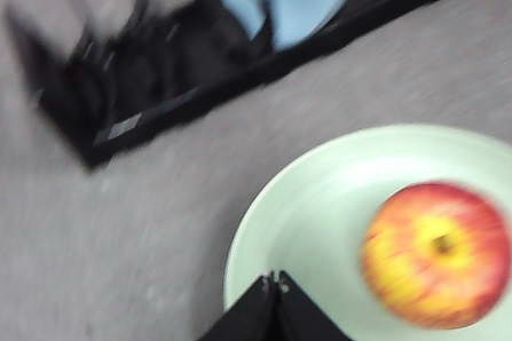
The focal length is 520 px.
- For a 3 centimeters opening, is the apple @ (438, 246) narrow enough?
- No.
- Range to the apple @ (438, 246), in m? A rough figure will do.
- 0.24 meters.
